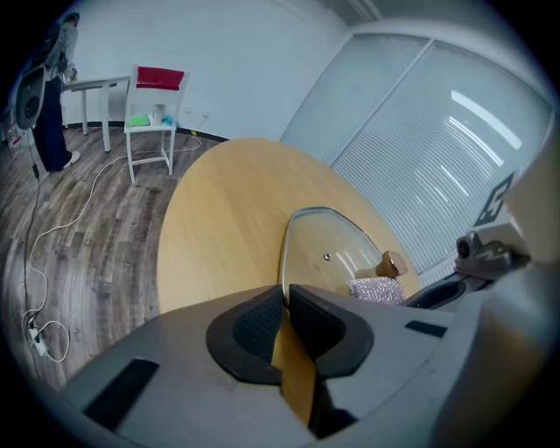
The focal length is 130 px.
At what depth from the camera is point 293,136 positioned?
1.54m

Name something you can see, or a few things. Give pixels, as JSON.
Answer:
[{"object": "white stand", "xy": [153, 117]}]

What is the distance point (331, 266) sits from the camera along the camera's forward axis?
16.7 cm

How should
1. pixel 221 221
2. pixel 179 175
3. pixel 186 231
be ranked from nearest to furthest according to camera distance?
1. pixel 186 231
2. pixel 221 221
3. pixel 179 175

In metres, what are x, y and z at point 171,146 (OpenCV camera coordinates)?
(-0.891, -0.616, 0.791)

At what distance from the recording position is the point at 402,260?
14.3 cm

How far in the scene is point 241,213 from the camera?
0.15 meters

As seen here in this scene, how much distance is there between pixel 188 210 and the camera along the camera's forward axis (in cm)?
11.7

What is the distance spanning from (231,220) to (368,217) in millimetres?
500

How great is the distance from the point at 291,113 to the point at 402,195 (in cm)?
176.5

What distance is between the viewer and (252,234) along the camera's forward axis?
142mm

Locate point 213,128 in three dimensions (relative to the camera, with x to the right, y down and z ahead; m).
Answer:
(-0.976, -1.350, 1.520)

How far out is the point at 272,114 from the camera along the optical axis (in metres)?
1.53

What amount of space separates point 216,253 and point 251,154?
244 mm

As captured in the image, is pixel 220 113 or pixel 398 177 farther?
pixel 220 113

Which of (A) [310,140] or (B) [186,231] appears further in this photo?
(A) [310,140]

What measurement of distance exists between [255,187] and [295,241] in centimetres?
10.3

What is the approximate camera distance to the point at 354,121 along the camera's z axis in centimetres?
87.7
